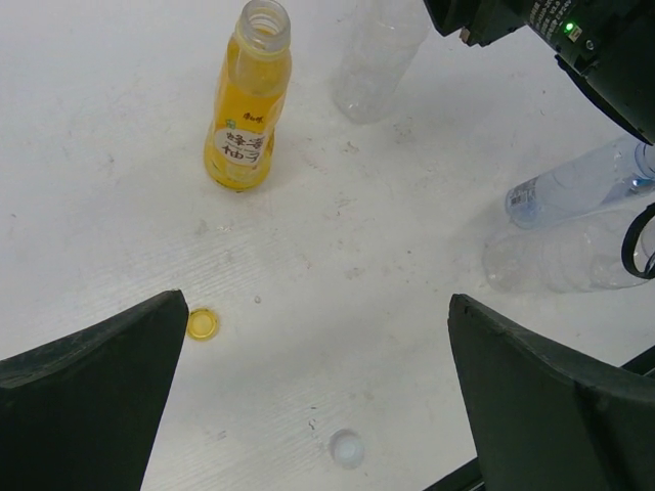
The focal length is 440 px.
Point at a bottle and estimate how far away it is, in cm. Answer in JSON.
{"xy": [256, 65], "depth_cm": 26.1}
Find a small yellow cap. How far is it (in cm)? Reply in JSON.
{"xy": [202, 327], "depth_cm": 41.3}
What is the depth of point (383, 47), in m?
0.36
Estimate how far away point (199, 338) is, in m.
0.41
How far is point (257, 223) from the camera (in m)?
0.44
